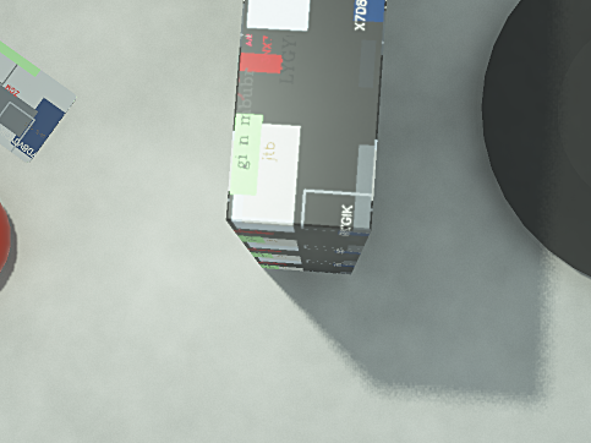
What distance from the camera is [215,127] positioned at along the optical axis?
750 mm

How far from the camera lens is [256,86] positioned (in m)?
0.458

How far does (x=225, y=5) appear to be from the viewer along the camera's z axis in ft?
2.486

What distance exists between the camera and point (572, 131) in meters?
0.741

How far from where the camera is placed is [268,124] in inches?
17.96

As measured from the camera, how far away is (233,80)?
2.470ft

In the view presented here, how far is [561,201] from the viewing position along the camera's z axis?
73.0cm

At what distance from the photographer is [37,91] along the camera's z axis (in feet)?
2.473
